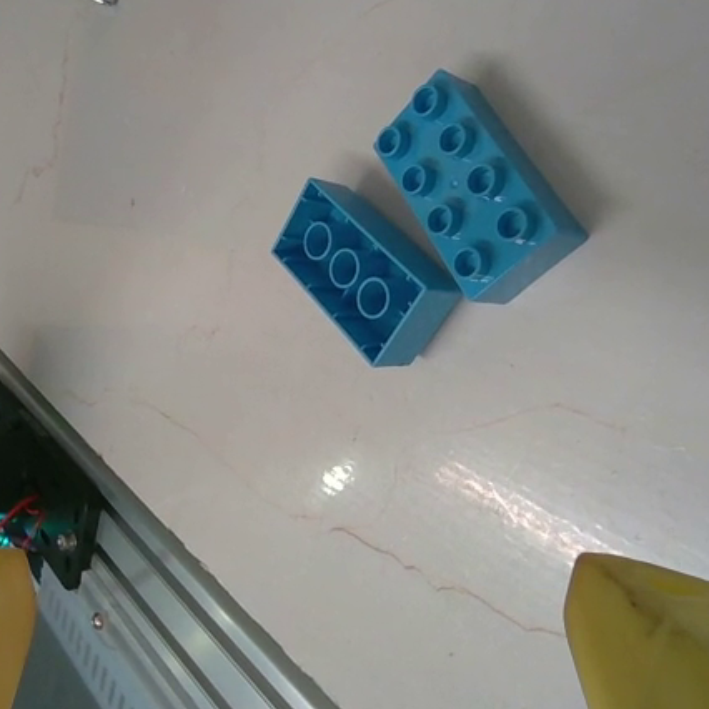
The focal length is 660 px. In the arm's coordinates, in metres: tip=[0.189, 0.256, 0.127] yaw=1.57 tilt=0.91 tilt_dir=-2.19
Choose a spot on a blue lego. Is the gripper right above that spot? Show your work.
Blue lego: pixel (381, 290)
Spot straight below the gripper: (613, 481)
Error right in the image: about -0.066 m
Error up in the image: about 0.054 m
Image right, in the arm's axes = (cos(yaw), sin(yaw)) = (cos(1.57), sin(1.57)) = (0.001, 1.000)
Image up, in the arm's axes = (-sin(yaw), cos(yaw)) = (-1.000, 0.001)
Move = error right * image right + error up * image up = -0.066 * (0.001, 1.000) + 0.054 * (-1.000, 0.001) = (-0.054, -0.066) m
Goal = tip + move = (0.189, 0.256) + (-0.054, -0.066) = (0.135, 0.190) m
Length of the move = sqrt((-0.054)^2 + (-0.066)^2) = 0.085 m
Lined up (within 0.02 m)? 0.085 >= 0.02, so no
